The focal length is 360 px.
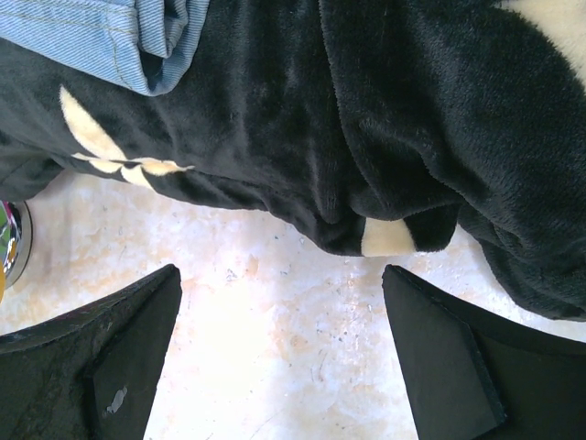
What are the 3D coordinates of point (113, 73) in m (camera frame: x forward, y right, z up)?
(0.165, -0.083, 0.069)

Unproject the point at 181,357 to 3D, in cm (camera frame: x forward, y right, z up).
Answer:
(37.5, -11.7, -14.2)

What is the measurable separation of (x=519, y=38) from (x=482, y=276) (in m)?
0.203

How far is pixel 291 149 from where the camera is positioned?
0.652ft

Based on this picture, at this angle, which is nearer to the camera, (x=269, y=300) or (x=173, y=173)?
(x=173, y=173)

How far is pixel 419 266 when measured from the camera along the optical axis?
0.297 m

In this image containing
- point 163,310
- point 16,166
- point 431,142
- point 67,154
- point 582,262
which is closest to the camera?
point 163,310

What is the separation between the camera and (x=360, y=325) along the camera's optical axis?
1.022 ft

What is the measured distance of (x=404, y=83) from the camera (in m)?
0.148

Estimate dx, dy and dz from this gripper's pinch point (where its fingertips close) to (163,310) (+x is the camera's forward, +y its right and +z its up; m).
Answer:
(-0.021, -0.043, -0.011)

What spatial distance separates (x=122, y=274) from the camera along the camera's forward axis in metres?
0.411

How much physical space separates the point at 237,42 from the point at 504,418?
0.173m

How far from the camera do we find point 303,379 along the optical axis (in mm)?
327

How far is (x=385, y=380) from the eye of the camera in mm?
301

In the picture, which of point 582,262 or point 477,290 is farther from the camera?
point 477,290

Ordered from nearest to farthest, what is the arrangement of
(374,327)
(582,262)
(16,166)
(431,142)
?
(431,142) → (582,262) → (374,327) → (16,166)

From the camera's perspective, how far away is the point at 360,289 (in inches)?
12.33

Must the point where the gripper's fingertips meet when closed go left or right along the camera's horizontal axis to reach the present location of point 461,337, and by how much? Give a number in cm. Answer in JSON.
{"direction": "right", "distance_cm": 4.4}

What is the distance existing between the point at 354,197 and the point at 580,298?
5.25 inches

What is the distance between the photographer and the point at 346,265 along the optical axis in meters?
0.319

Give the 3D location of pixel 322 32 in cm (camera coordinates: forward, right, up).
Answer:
(14.7, 1.2, 7.9)

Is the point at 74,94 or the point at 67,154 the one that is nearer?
the point at 74,94

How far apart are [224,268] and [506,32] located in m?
0.301

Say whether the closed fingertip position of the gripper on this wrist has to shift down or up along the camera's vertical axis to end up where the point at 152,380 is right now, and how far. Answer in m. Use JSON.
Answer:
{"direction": "down", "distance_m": 0.032}

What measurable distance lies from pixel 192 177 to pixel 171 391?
0.777ft

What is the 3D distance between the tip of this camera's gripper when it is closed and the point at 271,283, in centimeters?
19.9

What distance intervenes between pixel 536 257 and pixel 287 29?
16.7cm
